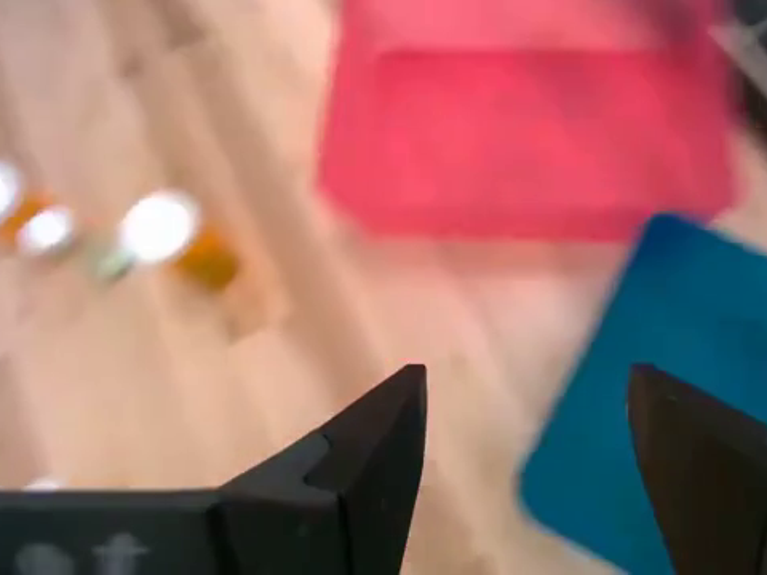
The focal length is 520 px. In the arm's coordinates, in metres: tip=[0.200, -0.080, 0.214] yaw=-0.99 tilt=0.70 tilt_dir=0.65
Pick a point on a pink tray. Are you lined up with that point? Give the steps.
Pink tray: pixel (531, 114)
Where the gripper would land if lowered straight down: (501, 441)
Gap right in the image ≈ 0.028 m
Gap up in the image ≈ 0.243 m
Image right, in the arm's axes = (cos(yaw), sin(yaw)) = (cos(-0.99), sin(-0.99)) = (0.549, -0.836)
Image up, in the arm's axes = (-sin(yaw), cos(yaw)) = (0.836, 0.549)
Move = gap right * image right + gap up * image up = 0.028 * (0.549, -0.836) + 0.243 * (0.836, 0.549) = (0.219, 0.110) m
Goal = tip + move = (0.200, -0.080) + (0.219, 0.110) = (0.419, 0.030) m
Distance to move = sqrt(0.219^2 + 0.110^2) = 0.245 m
Lined up (within 0.02 m)? 0.245 >= 0.02, so no
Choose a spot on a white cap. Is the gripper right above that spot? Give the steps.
White cap: pixel (162, 218)
Where the gripper would land if lowered straight down: (501, 441)
Gap right in the image ≈ -0.197 m
Gap up in the image ≈ 0.121 m
Image right, in the arm's axes = (cos(yaw), sin(yaw)) = (cos(-0.99), sin(-0.99)) = (0.549, -0.836)
Image up, in the arm's axes = (-sin(yaw), cos(yaw)) = (0.836, 0.549)
Move = gap right * image right + gap up * image up = -0.197 * (0.549, -0.836) + 0.121 * (0.836, 0.549) = (-0.007, 0.231) m
Goal = tip + move = (0.200, -0.080) + (-0.007, 0.231) = (0.193, 0.151) m
Distance to move = sqrt((-0.007)^2 + 0.231^2) = 0.231 m
Lined up (within 0.02 m)? 0.231 >= 0.02, so no
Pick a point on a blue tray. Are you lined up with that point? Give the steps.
Blue tray: pixel (740, 325)
Where the gripper would land if lowered straight down: (501, 441)
Gap right in the image ≈ 0.143 m
Gap up in the image ≈ 0.064 m
Image right, in the arm's axes = (cos(yaw), sin(yaw)) = (cos(-0.99), sin(-0.99)) = (0.549, -0.836)
Image up, in the arm's axes = (-sin(yaw), cos(yaw)) = (0.836, 0.549)
Move = gap right * image right + gap up * image up = 0.143 * (0.549, -0.836) + 0.064 * (0.836, 0.549) = (0.132, -0.084) m
Goal = tip + move = (0.200, -0.080) + (0.132, -0.084) = (0.332, -0.164) m
Distance to move = sqrt(0.132^2 + (-0.084)^2) = 0.156 m
Lined up (within 0.02 m)? 0.156 >= 0.02, so no
